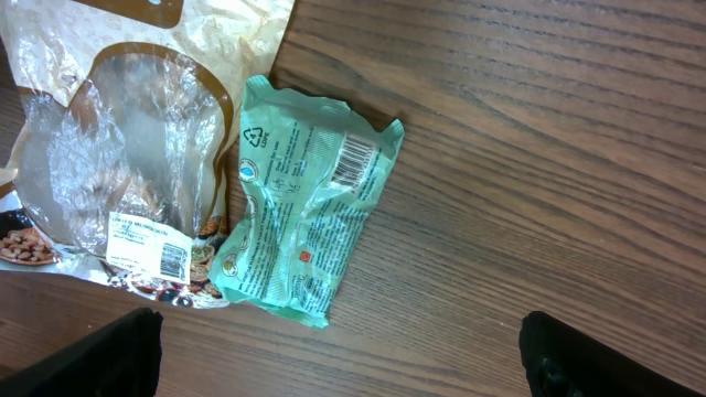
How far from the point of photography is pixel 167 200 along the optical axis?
19.5 centimetres

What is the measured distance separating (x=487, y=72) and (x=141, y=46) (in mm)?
156

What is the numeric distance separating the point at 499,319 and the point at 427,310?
0.042 metres

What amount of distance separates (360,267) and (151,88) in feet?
0.474

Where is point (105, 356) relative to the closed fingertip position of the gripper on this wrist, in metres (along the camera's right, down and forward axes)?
(-0.050, -0.002, -0.022)

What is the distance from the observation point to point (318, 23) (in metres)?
0.169

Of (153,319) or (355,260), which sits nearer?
(153,319)

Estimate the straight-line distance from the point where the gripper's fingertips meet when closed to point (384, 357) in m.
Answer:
0.162

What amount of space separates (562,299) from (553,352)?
0.141 m

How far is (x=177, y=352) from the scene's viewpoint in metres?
0.275

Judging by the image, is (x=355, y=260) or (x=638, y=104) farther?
(x=355, y=260)

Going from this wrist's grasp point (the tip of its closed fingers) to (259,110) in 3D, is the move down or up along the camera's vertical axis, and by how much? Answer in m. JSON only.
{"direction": "up", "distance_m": 0.075}

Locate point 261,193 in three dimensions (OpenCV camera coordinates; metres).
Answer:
(-0.043, -0.002, 0.175)

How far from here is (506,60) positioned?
16.0 centimetres

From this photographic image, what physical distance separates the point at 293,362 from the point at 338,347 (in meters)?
0.038

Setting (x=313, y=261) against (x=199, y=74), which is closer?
(x=199, y=74)

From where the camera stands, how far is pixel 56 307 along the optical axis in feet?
0.929

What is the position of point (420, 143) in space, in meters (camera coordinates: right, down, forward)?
(0.036, -0.027, 0.182)

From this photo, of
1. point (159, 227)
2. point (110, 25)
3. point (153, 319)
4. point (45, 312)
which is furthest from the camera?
point (45, 312)

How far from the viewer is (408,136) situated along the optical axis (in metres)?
0.181

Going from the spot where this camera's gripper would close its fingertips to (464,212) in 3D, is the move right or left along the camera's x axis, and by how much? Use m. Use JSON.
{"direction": "right", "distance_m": 0.062}

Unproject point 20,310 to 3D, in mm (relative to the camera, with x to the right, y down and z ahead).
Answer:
(-273, 94, 293)

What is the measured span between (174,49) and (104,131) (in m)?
0.060

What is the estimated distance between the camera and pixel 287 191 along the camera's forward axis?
174 mm

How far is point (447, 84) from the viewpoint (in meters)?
0.169

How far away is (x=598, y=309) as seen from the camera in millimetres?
196

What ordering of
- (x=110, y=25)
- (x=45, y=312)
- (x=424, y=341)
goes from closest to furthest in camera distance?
(x=110, y=25)
(x=424, y=341)
(x=45, y=312)
